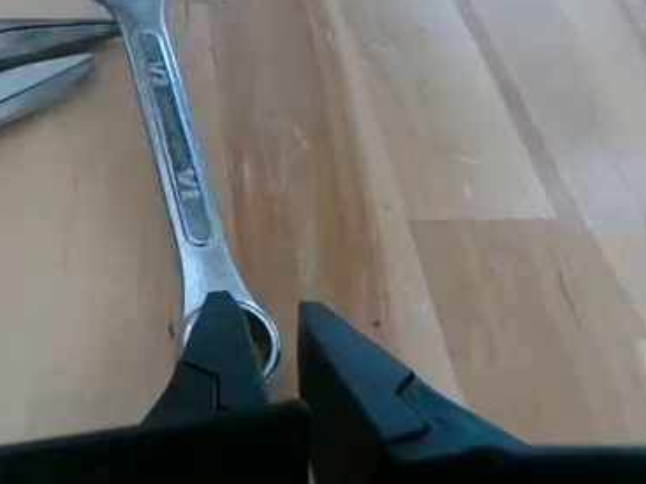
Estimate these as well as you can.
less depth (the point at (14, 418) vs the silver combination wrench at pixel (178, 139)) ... the point at (14, 418)
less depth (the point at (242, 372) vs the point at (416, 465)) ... the point at (416, 465)
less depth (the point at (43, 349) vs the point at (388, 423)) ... the point at (388, 423)
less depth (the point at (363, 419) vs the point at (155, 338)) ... the point at (363, 419)
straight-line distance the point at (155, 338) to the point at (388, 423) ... 53 millimetres
